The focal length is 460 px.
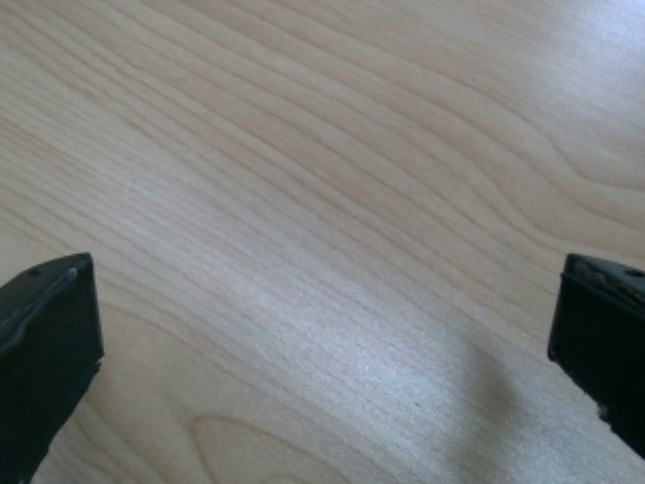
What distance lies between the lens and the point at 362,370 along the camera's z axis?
0.110 m

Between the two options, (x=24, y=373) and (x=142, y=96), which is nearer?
(x=24, y=373)

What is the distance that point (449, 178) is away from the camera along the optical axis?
138mm

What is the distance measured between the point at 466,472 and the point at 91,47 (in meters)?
0.172

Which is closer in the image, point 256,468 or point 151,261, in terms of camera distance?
point 256,468

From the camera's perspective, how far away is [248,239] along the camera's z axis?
12.4cm

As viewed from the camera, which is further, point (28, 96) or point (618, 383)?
point (28, 96)

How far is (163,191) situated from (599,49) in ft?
0.513

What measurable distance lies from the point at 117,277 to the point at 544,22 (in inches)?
6.75

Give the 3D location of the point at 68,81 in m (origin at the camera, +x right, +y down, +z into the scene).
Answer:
(-0.086, -0.054, 0.147)

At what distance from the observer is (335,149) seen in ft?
0.461

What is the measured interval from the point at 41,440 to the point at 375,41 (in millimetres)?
154

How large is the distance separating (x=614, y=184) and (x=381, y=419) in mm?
98

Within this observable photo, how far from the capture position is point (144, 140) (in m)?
0.138

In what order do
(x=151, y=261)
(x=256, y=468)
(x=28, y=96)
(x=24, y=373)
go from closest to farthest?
1. (x=24, y=373)
2. (x=256, y=468)
3. (x=151, y=261)
4. (x=28, y=96)

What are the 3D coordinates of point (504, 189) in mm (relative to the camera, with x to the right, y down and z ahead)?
(52, -15, 137)

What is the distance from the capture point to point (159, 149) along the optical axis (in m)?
0.136

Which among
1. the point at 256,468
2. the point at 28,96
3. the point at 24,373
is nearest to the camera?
the point at 24,373

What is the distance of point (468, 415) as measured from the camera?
4.23 inches

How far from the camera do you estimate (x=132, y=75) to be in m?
0.150

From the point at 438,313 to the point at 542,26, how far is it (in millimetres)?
122

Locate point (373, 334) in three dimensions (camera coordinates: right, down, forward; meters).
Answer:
(0.012, 0.023, 0.114)

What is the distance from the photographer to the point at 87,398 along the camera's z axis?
10.2 centimetres
